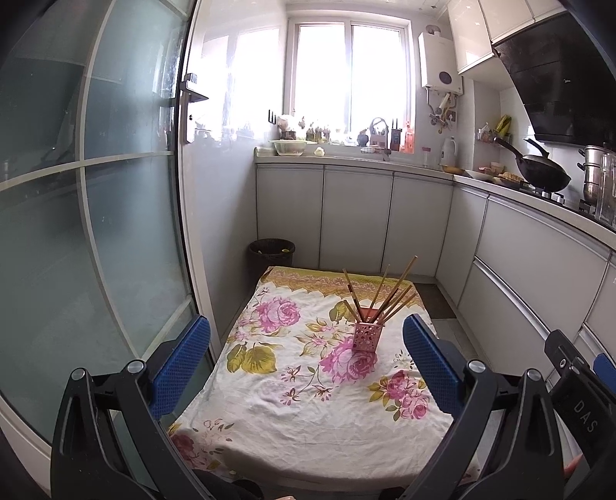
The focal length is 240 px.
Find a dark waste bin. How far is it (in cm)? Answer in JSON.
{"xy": [266, 257], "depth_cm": 118.9}
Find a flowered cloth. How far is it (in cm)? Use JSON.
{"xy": [293, 409], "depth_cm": 42.2}
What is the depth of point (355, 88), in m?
1.636
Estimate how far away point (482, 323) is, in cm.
84.8
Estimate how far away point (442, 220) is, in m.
1.314
